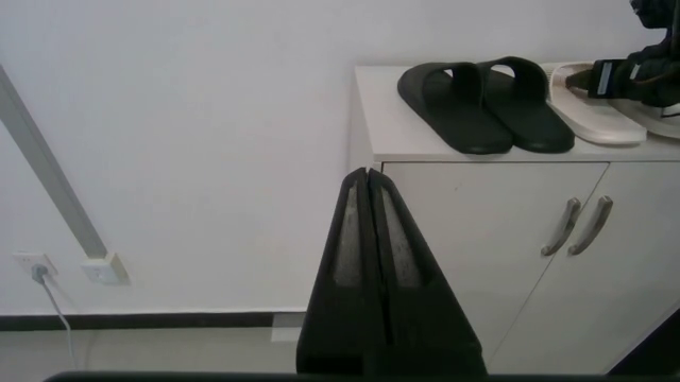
i need the depth for the point at (661, 291)
47.9 centimeters

Please report the distance between the lens and the point at (507, 179).
33.6 centimeters

Which is at less depth: the point at (635, 31) or the point at (54, 196)?
the point at (635, 31)

I want to know how far the point at (507, 179) is from the point at (133, 262).
73.6 centimeters

Range to the point at (345, 41)?
49.5 centimeters

What's the range from the camera to the point at (288, 207)?
66.2 centimeters

Estimate the camera's range to the point at (133, 262).
73.0 centimeters

How much distance lies between the point at (345, 41) and the point at (54, 196), point to point?
56.7 centimeters

